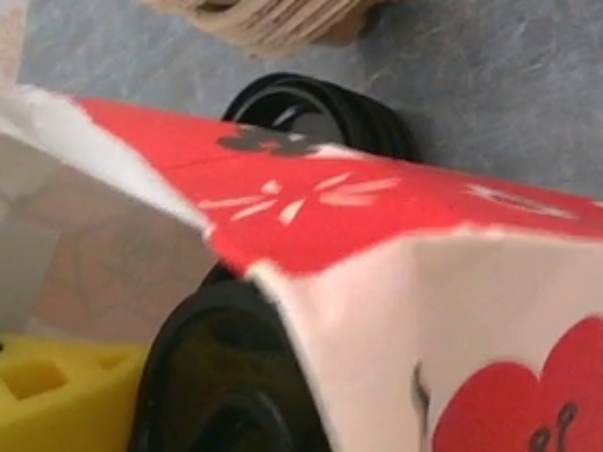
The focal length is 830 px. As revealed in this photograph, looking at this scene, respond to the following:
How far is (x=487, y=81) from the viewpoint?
361 millimetres

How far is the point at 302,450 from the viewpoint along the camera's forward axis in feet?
0.432

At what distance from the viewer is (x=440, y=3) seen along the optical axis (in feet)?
1.262

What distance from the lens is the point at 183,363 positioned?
159mm

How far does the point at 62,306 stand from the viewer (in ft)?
0.616

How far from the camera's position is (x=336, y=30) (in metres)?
0.402

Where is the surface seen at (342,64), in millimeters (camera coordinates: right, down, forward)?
(22, -83, 428)

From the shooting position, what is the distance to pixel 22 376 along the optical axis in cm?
16.7

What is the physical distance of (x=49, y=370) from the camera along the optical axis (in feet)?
0.554

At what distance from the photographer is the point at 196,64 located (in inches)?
20.38

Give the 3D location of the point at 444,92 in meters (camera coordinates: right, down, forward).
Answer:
(0.066, -0.062, 0.378)

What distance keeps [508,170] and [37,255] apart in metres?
0.222

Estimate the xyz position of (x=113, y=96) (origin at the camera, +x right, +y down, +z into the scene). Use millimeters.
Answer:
(-124, -88, 583)
